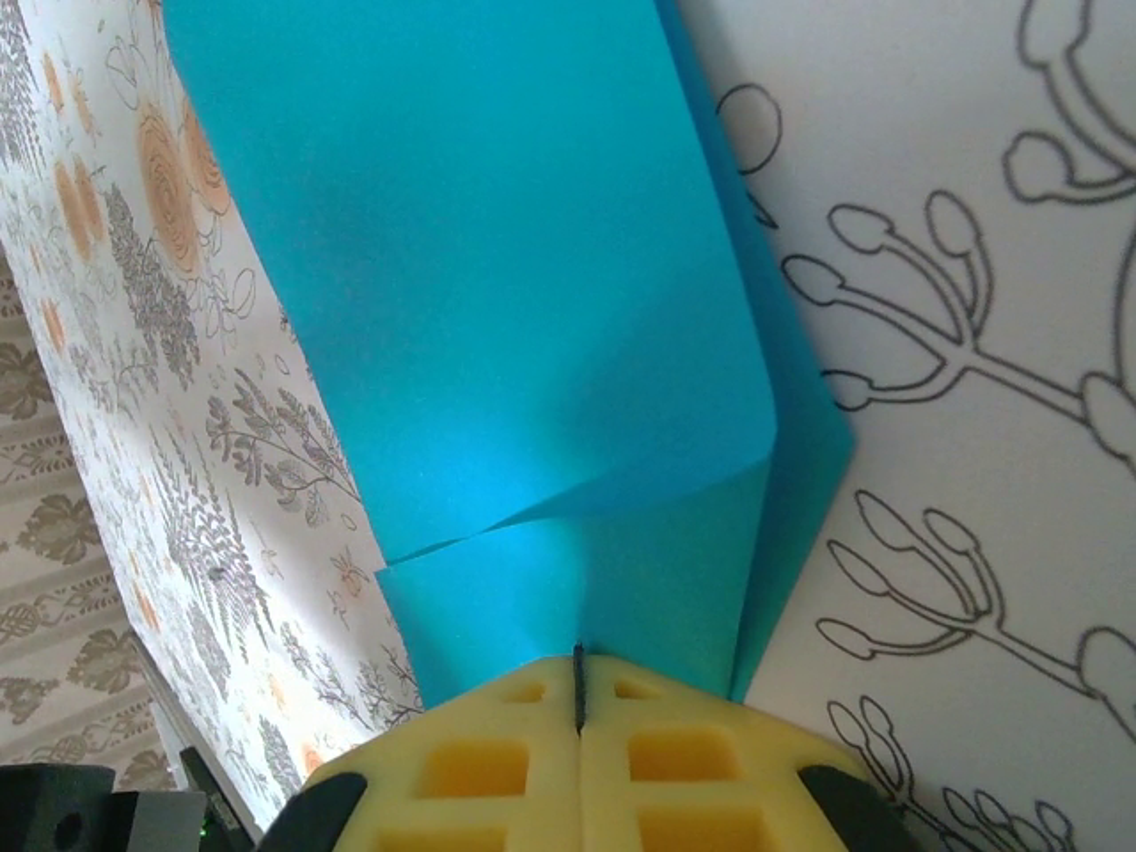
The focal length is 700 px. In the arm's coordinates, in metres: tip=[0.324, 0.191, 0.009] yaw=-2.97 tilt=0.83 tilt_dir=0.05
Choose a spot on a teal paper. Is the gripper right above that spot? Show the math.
Teal paper: at (515, 258)
Spot straight below the gripper: (591, 683)
Error right in the image ≈ -0.009 m
Error up in the image ≈ 0.056 m
Image right, in the arm's axes = (cos(yaw), sin(yaw)) = (cos(-2.97), sin(-2.97)) = (-0.985, -0.171)
Image up, in the arm's axes = (-sin(yaw), cos(yaw)) = (0.171, -0.985)
Move = error right × image right + error up × image up = -0.009 × (-0.985, -0.171) + 0.056 × (0.171, -0.985) = (0.018, -0.054) m
Target = tip + move = (0.324, 0.191) + (0.018, -0.054) = (0.342, 0.137) m
Length of the move = √(0.018² + (-0.054)²) = 0.057 m
Lined up (within 0.02 m)? 0.057 ≥ 0.02, so no
